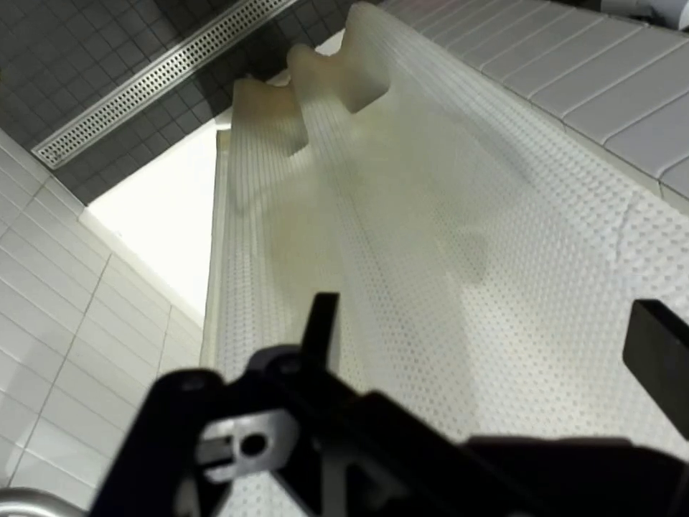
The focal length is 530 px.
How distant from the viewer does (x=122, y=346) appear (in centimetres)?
130.6

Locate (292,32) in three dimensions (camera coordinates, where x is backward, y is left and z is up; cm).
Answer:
(-145.8, 14.0, 61.9)

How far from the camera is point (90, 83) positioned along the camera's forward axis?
1457 mm

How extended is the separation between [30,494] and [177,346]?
0.64 meters

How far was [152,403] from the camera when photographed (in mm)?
101

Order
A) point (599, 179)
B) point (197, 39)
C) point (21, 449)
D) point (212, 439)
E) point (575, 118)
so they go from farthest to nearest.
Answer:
point (197, 39)
point (21, 449)
point (575, 118)
point (599, 179)
point (212, 439)

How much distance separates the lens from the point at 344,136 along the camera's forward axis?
89.2 centimetres

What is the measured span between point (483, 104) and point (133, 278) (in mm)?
1217

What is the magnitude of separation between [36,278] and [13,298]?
96 millimetres

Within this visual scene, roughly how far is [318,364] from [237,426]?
20mm

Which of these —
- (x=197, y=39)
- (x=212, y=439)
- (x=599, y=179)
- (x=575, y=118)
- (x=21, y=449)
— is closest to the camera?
(x=212, y=439)

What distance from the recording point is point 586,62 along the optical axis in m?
0.57

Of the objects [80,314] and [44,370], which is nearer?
[44,370]

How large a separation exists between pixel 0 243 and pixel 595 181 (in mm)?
1206

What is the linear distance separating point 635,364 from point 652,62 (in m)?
0.47

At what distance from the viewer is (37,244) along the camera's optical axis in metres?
1.28

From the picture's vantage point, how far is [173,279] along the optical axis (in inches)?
67.71

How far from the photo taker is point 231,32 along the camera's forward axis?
1438 mm

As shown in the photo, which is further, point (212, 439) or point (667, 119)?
point (667, 119)

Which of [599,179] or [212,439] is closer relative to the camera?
[212,439]

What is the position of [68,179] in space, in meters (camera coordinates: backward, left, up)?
(-1.577, 0.785, 0.227)

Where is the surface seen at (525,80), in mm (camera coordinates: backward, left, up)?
(-608, -214, 212)

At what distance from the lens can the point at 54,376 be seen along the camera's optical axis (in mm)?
1080
